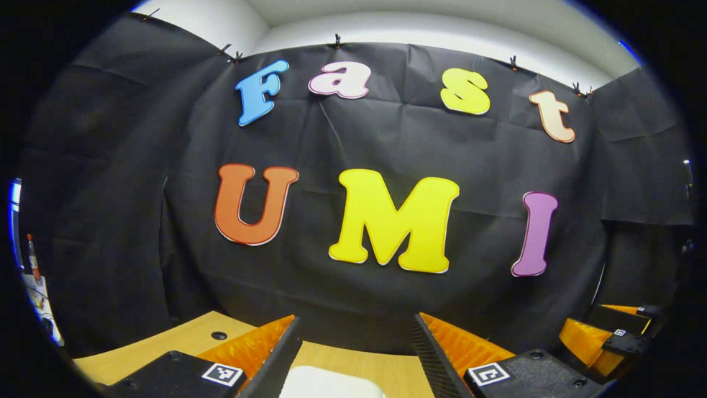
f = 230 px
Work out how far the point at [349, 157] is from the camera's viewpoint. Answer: It's about 62.9 cm away.
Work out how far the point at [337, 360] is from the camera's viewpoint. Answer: It's about 48.6 cm away.
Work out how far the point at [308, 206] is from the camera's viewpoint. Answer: It's about 62.2 cm away.
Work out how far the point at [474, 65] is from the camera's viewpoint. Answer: It's about 62.9 cm away.
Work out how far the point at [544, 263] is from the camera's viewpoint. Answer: It's about 49.8 cm away.
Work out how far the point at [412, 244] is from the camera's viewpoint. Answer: It's about 55.8 cm away.
